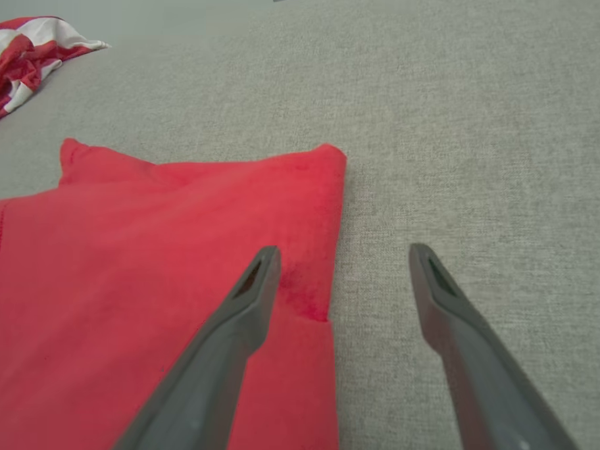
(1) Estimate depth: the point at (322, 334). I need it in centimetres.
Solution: Somewhere near 13.5 cm.
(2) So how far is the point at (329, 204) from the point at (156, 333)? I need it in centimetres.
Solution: Roughly 9.4 cm in a straight line.
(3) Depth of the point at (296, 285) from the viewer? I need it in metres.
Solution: Approximately 0.138 m.
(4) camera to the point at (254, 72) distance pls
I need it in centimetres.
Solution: That's 26.0 cm.
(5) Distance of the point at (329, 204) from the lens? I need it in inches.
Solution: That's 6.0 in.
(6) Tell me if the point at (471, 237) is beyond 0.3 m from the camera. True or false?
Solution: False.
